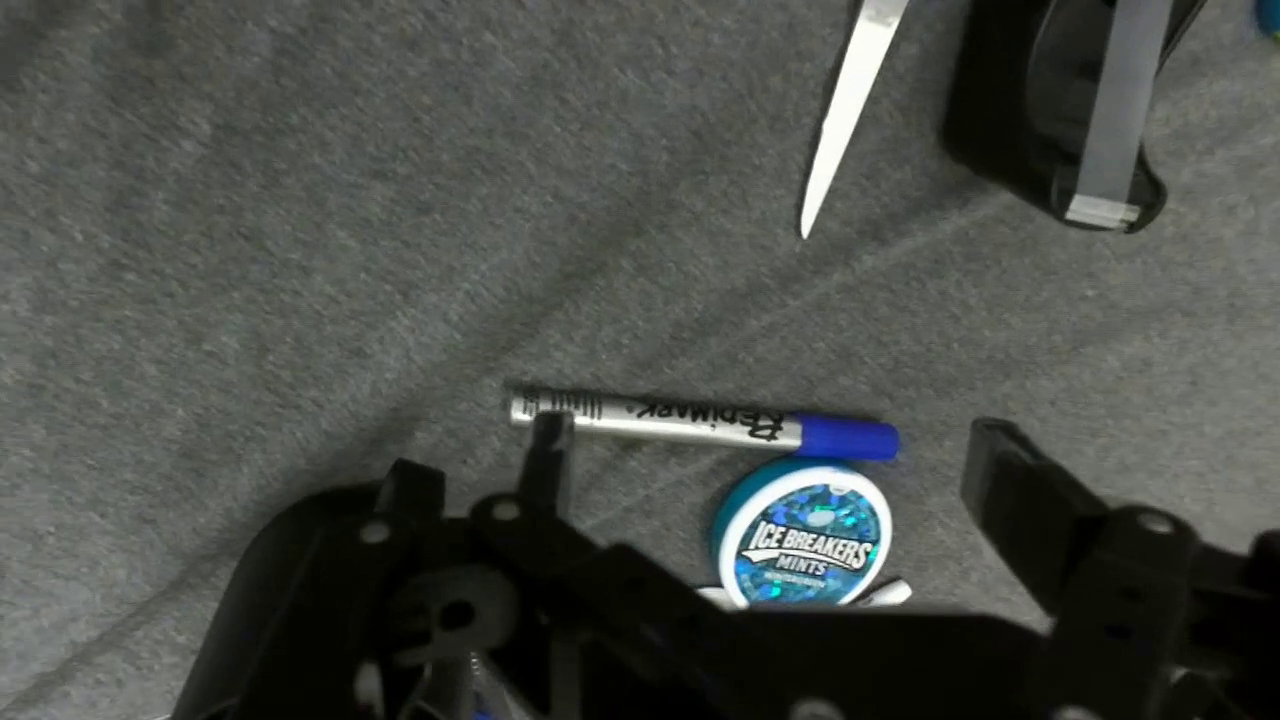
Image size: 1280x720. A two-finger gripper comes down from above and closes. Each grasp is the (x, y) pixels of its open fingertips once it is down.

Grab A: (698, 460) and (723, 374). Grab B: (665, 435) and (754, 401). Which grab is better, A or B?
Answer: A

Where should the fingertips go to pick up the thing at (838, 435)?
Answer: [[690, 520], [883, 479]]

